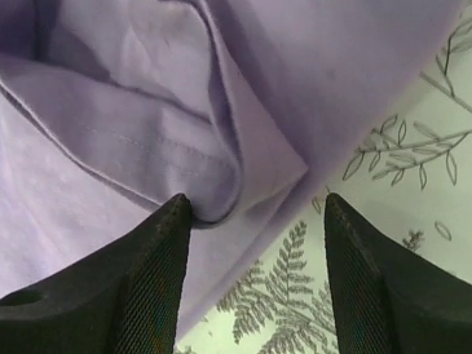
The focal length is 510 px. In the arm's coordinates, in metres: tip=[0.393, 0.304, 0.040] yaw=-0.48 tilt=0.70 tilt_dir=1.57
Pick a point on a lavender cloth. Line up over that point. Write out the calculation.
Lavender cloth: at (106, 18)
Spot straight below the gripper: (255, 205)
Error right in the picture ~ -0.056 m
Error up in the picture ~ 0.052 m
Picture right, in the arm's axes = (cos(yaw), sin(yaw)) = (cos(-0.48), sin(-0.48)) = (0.887, -0.462)
Picture up, in the arm's axes = (-sin(yaw), cos(yaw)) = (0.462, 0.887)
Move = error right * picture right + error up * picture up = -0.056 * (0.887, -0.462) + 0.052 * (0.462, 0.887) = (-0.026, 0.072) m
Goal = tip + move = (0.393, 0.304) + (-0.026, 0.072) = (0.367, 0.376) m
Length of the move = sqrt((-0.026)**2 + 0.072**2) = 0.077 m
Already lined up (within 0.02 m)? 0.077 >= 0.02, so no
